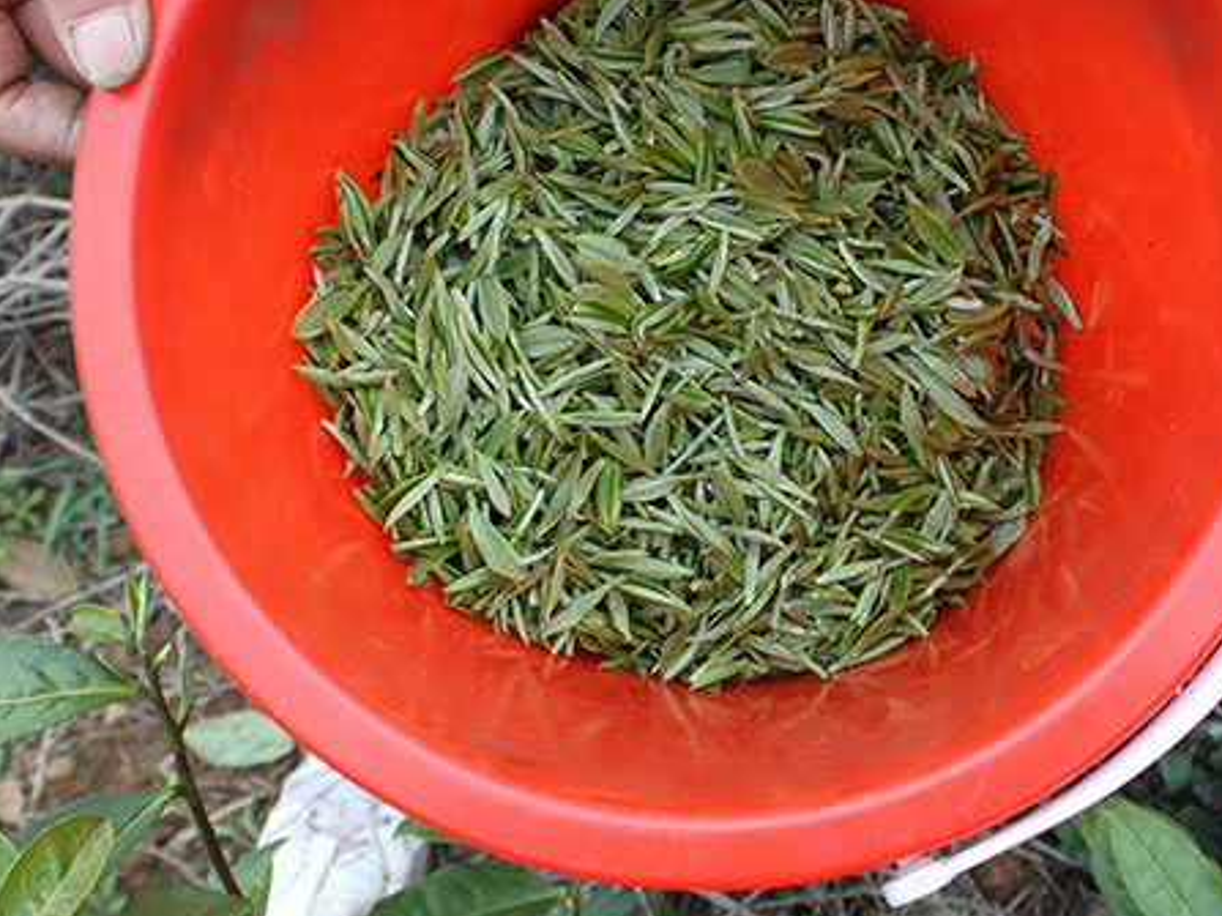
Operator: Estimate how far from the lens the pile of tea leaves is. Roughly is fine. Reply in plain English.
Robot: The pile of tea leaves has a depth from the camera of 57 cm.
